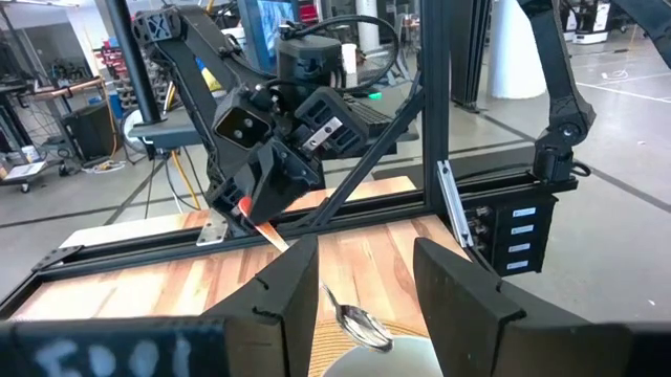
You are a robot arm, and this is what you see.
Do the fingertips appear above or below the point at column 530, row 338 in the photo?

above

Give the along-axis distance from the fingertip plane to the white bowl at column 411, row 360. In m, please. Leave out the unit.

0.166

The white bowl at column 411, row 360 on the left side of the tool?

nope

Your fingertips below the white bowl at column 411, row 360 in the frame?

nope

